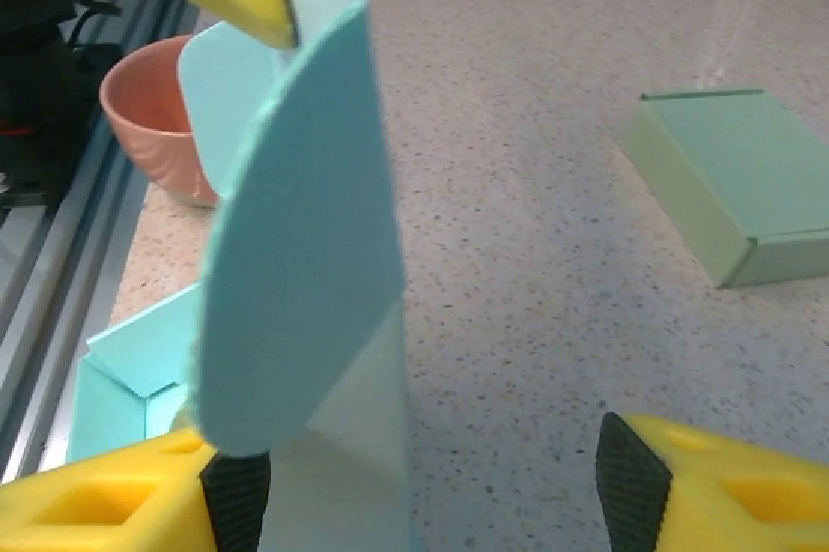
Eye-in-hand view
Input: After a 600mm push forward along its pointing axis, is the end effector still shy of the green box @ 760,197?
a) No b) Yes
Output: a) No
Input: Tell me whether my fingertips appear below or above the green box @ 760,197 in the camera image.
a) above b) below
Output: b) below
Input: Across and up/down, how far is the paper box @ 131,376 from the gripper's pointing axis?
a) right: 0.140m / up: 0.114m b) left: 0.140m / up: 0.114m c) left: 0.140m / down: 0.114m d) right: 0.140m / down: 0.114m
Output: c) left: 0.140m / down: 0.114m
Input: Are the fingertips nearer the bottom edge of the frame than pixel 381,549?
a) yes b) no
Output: b) no
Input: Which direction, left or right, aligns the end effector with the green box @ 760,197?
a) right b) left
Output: a) right
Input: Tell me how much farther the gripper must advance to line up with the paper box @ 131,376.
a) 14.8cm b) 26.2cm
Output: a) 14.8cm
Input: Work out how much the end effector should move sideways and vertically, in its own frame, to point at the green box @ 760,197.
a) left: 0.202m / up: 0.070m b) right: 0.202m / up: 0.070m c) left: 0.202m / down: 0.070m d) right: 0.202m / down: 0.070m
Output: d) right: 0.202m / down: 0.070m
